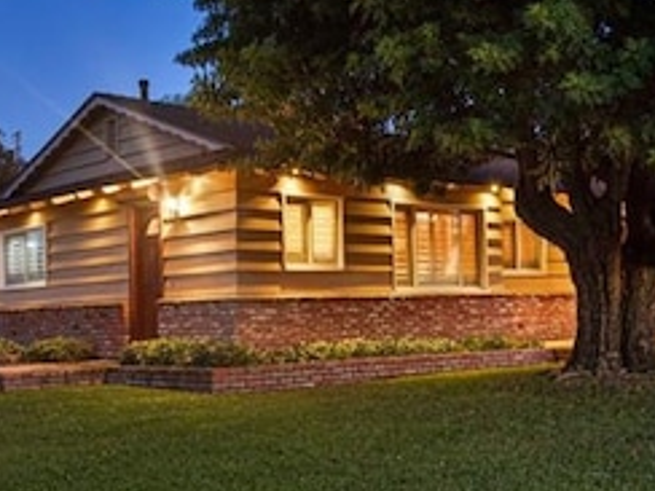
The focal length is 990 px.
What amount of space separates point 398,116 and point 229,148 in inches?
194

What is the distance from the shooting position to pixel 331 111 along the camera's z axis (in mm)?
9834

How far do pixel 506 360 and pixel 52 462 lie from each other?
7.85m

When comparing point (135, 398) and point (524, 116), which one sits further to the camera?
point (135, 398)

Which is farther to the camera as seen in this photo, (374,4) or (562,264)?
(562,264)

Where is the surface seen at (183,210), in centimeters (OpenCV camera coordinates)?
(-203, -51, 1475)

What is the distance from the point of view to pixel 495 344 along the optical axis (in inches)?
573

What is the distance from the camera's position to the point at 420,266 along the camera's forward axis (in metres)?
15.8

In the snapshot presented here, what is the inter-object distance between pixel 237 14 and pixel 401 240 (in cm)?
667

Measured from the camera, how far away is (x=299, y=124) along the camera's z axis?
33.6 feet

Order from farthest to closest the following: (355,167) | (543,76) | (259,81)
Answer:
(355,167), (259,81), (543,76)

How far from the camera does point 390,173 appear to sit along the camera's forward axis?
11350 mm

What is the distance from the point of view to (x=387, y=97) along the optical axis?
27.4 feet

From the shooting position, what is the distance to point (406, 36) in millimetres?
7501

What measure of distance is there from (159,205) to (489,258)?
5.38 m

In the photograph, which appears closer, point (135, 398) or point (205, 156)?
point (135, 398)

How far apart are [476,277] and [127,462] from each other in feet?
31.5

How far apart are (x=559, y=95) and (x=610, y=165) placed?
2.51m

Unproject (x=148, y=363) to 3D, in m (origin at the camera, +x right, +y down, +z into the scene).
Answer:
(-2.30, 1.56, 13.51)

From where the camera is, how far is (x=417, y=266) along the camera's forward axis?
1576 centimetres

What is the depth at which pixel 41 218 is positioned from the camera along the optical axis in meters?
18.6

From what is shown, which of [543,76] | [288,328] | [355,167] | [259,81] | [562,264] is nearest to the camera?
[543,76]

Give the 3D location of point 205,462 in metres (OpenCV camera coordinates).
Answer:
(-0.87, 1.58, 7.41)
